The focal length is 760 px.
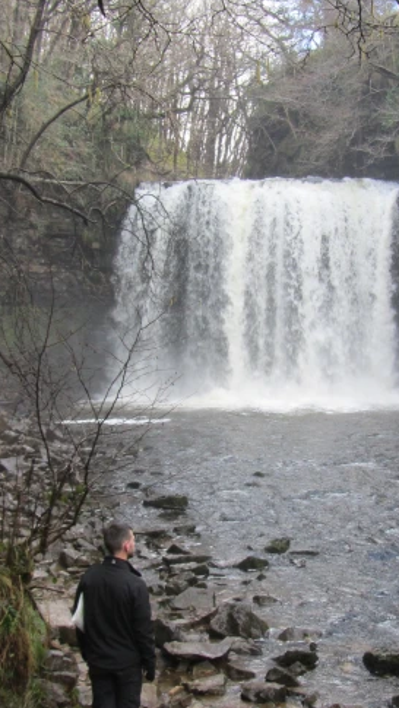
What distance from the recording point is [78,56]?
1380 centimetres

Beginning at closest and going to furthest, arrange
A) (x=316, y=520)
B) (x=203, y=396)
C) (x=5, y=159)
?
(x=316, y=520) < (x=5, y=159) < (x=203, y=396)

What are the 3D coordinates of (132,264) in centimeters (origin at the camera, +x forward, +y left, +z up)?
(2379, 207, 276)

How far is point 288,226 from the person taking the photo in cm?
2253

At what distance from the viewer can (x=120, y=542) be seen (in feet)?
13.3

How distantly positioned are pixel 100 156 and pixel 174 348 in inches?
247

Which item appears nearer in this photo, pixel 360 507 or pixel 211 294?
pixel 360 507

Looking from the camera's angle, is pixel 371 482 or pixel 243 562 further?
pixel 371 482

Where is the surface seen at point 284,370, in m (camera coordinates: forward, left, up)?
(22.49, -2.53, -0.49)

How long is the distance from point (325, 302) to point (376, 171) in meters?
6.12

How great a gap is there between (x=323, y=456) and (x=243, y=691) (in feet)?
28.1

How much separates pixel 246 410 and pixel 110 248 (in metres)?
7.92

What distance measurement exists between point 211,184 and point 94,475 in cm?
1844

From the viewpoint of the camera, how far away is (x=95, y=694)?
388 cm

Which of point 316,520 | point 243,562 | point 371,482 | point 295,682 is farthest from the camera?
point 371,482

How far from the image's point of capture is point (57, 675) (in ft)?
15.6

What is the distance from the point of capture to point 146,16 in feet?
10.8

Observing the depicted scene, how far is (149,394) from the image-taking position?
2281 centimetres

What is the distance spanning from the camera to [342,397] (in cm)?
2174

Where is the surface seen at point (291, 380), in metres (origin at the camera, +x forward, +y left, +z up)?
(22.33, -2.73, -0.79)

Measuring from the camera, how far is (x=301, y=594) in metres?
7.10

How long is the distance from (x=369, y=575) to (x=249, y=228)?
16392mm
